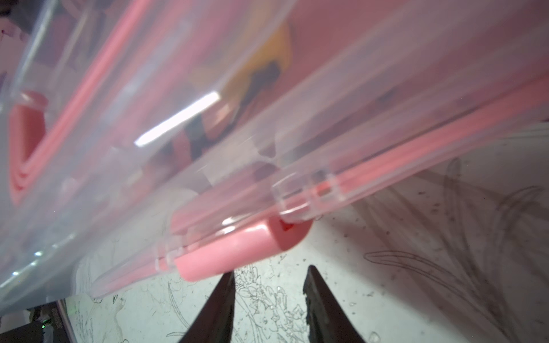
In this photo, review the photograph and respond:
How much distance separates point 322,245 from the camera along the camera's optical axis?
134 millimetres

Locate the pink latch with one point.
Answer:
[238,251]

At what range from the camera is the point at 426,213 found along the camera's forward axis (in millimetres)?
109

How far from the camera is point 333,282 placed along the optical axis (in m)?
0.128

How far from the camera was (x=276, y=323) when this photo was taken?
0.474 ft

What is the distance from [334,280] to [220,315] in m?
0.088

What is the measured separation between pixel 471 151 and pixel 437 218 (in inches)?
1.49

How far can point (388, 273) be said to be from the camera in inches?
4.50

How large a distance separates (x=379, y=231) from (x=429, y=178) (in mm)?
40

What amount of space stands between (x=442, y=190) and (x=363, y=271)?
0.063 metres

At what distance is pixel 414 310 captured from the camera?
0.107 meters

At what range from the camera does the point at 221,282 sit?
0.269ft

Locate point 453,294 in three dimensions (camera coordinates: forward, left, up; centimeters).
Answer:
(10.0, -9.5, -6.1)

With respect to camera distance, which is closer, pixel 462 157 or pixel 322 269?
pixel 462 157

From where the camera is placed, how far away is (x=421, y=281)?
10.7 cm

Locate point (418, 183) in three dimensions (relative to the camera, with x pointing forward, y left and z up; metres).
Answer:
(0.112, -0.086, -0.008)
